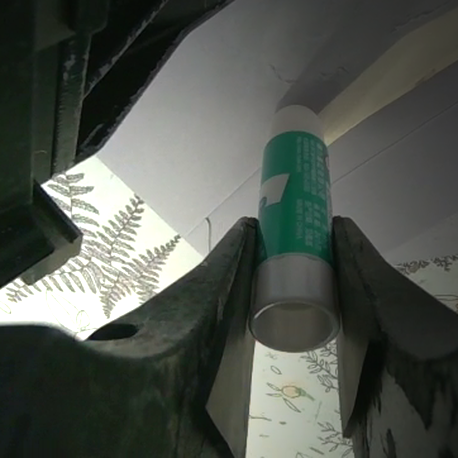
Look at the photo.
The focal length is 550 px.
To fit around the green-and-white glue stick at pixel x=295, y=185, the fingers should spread 0.7 in.
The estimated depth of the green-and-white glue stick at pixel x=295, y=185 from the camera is 5.5 in.
